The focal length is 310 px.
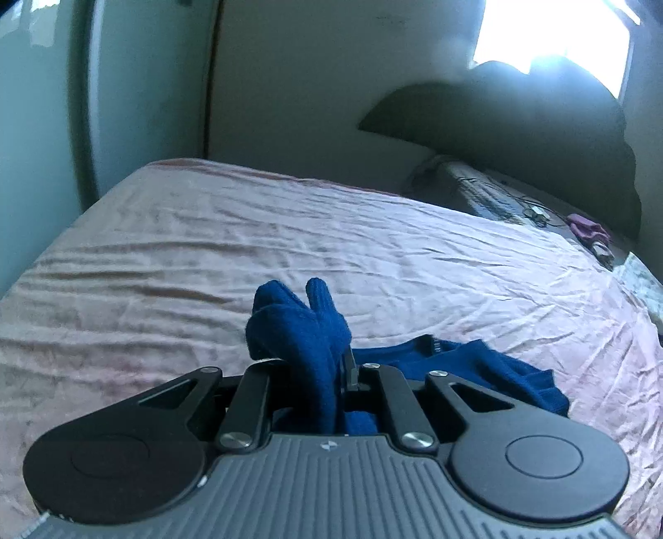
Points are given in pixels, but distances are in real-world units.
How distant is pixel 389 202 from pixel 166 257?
0.444m

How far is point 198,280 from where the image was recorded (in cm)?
33.4

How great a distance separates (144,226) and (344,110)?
112.9cm

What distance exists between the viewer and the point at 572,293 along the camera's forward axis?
1.606ft

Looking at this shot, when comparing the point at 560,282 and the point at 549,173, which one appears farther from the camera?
the point at 549,173

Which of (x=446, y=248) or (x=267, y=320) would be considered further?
(x=446, y=248)

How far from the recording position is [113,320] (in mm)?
261

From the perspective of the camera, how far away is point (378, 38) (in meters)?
1.014

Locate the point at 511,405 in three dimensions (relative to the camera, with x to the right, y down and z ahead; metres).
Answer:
(0.051, 0.035, 0.068)

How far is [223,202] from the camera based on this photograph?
1.594ft

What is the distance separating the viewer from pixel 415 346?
12.81 inches

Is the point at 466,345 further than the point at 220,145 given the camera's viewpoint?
No

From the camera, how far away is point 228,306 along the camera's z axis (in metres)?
0.317

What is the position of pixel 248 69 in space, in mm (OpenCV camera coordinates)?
(-364, -946, 1142)

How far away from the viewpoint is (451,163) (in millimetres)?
1169

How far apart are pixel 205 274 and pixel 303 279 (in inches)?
4.73

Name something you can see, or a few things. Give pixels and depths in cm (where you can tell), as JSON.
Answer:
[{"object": "bright window", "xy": [551, 32]}, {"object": "bed", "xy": [206, 248], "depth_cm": 38.2}, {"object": "blue sweater", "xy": [306, 327], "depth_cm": 10.5}, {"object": "dark cushion", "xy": [517, 137], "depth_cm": 116.7}]

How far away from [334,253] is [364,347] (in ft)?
0.528
